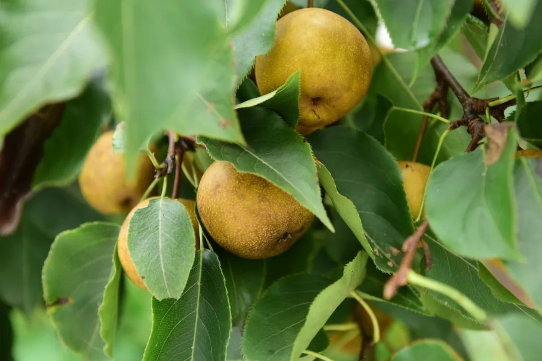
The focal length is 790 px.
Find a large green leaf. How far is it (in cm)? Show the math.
Location: (368, 189)
Edges: (335, 127), (399, 261)
Size in pixels = sqrt((399 - 335)**2 + (261 - 127)**2) = 148 px
Real size ~ 8.3 cm
Distance = focal length * real size / size in pixels = 790 * 8.3 / 148 = 44.3 cm
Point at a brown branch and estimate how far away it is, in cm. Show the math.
Location: (468, 105)
Edges: (433, 57), (485, 135)
Size in pixels = sqrt((485 - 433)**2 + (135 - 57)**2) = 94 px
Real size ~ 5.1 cm
Distance = focal length * real size / size in pixels = 790 * 5.1 / 94 = 42.9 cm
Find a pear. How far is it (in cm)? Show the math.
Location: (318, 63)
Edges: (288, 14), (346, 113)
Size in pixels = sqrt((346 - 288)**2 + (113 - 14)**2) = 115 px
Real size ~ 6.0 cm
Distance = focal length * real size / size in pixels = 790 * 6.0 / 115 = 41.2 cm
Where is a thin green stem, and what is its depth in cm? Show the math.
Location: (431, 170)
Edges: (417, 221), (446, 129)
Size in pixels = sqrt((446 - 417)**2 + (221 - 129)**2) = 96 px
Real size ~ 5.3 cm
Distance = focal length * real size / size in pixels = 790 * 5.3 / 96 = 43.6 cm
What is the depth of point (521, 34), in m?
0.386
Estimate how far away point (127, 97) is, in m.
0.264
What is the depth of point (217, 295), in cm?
41.7
